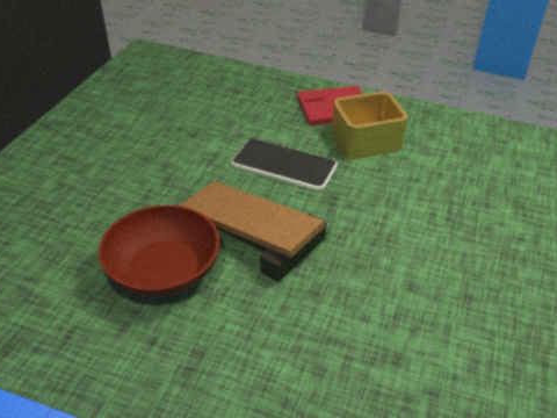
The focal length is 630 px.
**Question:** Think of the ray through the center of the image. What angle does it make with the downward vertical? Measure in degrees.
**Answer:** 48

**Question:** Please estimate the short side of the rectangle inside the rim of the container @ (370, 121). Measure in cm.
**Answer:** 7

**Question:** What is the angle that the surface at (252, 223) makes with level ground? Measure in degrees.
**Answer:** 11

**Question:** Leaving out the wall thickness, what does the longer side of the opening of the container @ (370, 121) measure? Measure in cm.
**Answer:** 9

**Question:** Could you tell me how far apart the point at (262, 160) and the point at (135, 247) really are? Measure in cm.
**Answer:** 26

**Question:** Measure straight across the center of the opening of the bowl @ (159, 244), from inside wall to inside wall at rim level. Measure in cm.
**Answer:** 14

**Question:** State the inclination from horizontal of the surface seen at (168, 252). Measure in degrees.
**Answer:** 0

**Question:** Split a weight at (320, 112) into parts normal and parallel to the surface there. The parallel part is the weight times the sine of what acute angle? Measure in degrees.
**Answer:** 1

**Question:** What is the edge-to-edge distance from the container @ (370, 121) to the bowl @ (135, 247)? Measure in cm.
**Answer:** 28

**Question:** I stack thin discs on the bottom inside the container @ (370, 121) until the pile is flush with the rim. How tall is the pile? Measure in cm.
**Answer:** 6

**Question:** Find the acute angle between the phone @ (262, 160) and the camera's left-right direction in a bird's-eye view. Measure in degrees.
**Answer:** 23

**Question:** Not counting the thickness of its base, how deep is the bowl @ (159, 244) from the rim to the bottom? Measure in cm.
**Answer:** 4

